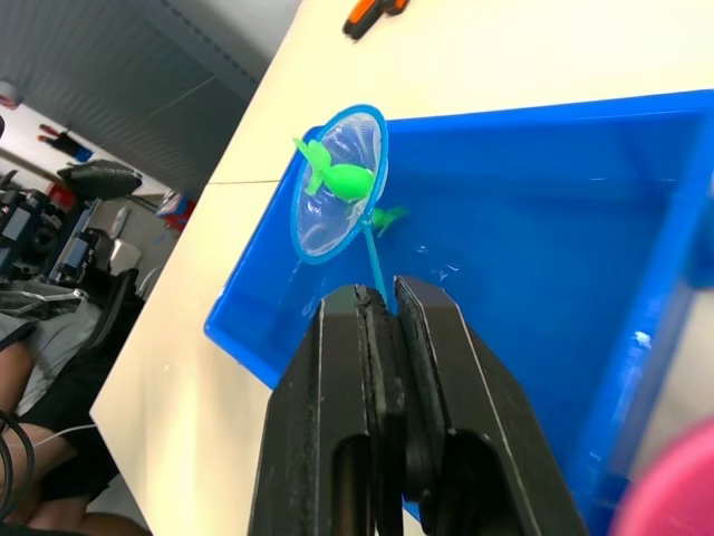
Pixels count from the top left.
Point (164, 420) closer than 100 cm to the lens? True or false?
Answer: true
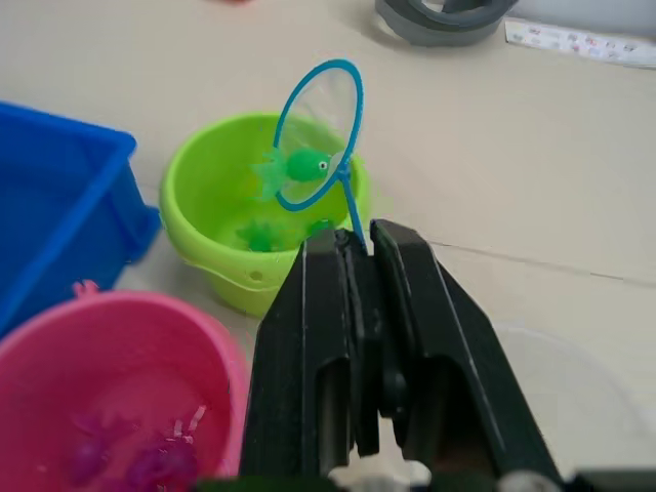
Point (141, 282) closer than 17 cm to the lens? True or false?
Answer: false
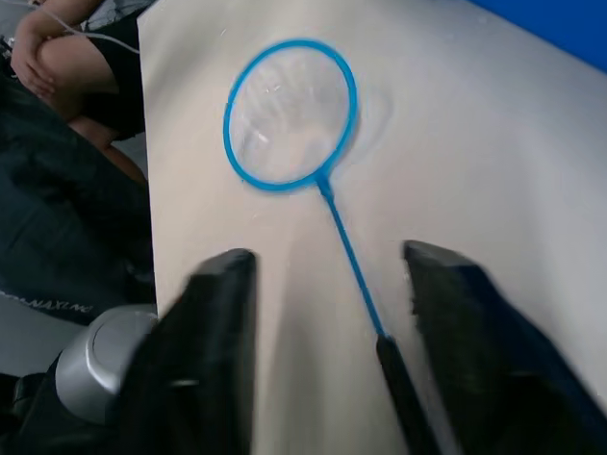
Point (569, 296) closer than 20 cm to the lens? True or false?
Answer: true
